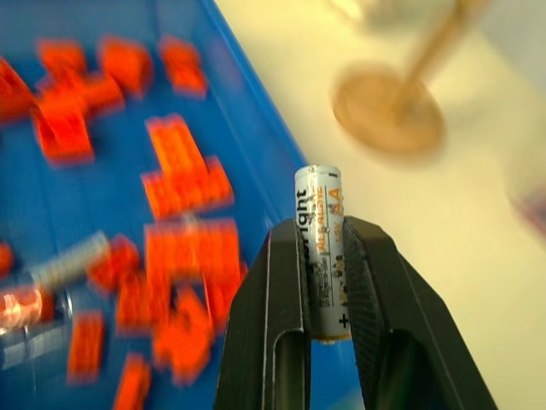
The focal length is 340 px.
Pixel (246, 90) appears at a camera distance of 24.1 cm.
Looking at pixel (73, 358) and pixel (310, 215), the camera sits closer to pixel (310, 215).
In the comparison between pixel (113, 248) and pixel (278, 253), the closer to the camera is pixel (278, 253).
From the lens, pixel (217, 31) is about 26.0 cm away.
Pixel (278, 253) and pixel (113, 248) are 17.2 cm apart.
